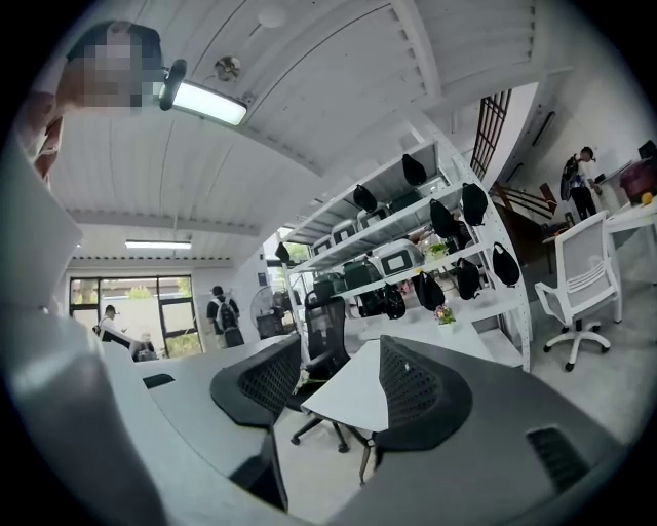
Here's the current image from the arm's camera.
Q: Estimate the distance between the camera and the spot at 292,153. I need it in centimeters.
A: Approximately 169 cm.
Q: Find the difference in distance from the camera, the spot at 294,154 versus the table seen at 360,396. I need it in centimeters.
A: Depth difference is 128 cm.
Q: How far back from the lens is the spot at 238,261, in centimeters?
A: It's about 416 cm away.
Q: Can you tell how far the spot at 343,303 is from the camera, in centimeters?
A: That's 118 cm.
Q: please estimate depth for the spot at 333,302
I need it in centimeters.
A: Roughly 125 cm.
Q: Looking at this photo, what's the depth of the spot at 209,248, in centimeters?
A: 331 cm.
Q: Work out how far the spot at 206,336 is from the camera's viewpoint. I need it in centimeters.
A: Approximately 311 cm.
